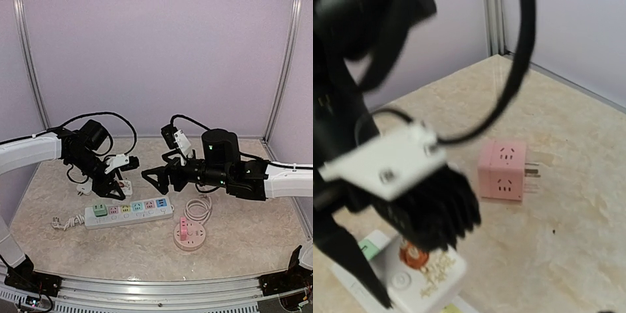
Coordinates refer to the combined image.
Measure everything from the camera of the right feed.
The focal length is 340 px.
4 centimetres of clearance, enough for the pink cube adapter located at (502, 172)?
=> No
